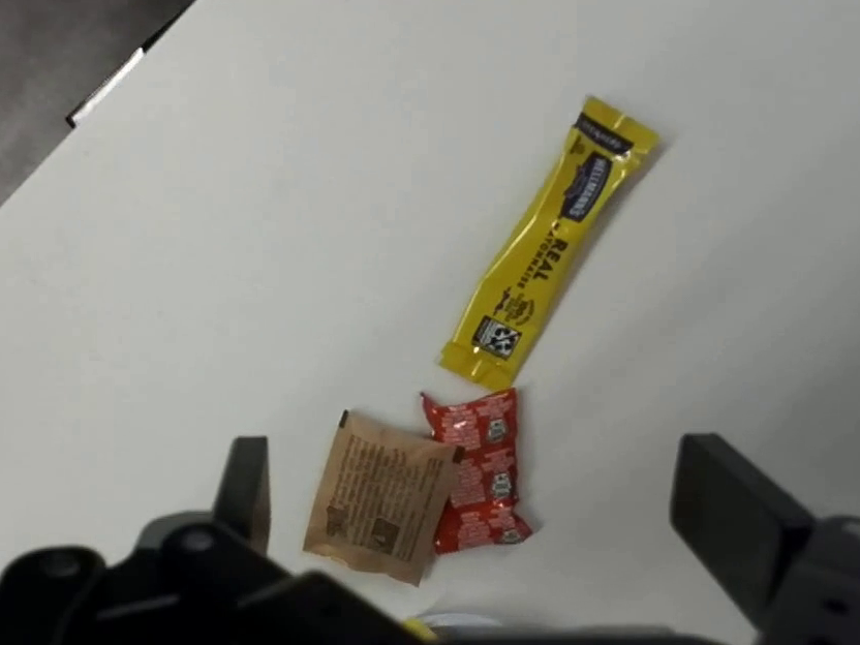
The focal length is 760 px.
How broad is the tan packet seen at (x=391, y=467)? Approximately 4.8 centimetres.
